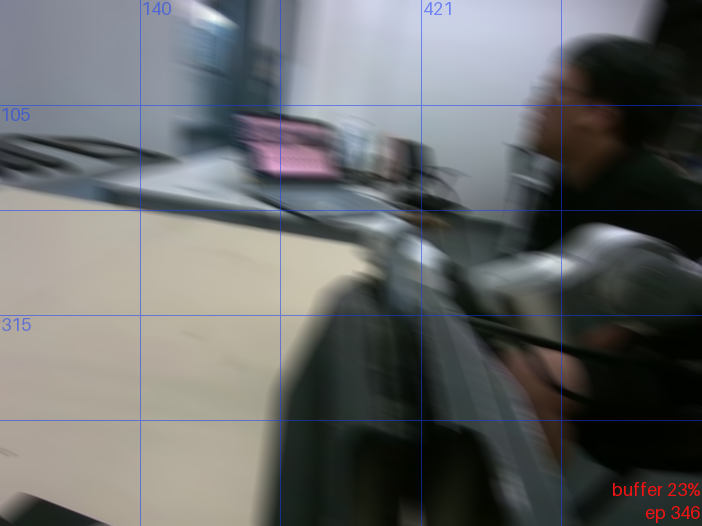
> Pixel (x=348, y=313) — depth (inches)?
2.9
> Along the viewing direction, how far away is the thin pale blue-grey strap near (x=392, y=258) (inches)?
3.1
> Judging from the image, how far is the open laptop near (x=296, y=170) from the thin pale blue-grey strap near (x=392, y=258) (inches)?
45.8
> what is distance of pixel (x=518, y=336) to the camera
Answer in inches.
11.3
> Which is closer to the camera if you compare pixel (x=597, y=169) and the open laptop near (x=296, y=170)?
pixel (x=597, y=169)
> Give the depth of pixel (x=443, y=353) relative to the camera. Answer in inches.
2.6
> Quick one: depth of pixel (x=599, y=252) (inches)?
10.9
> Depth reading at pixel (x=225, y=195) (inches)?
42.0
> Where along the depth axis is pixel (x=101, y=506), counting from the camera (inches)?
8.1
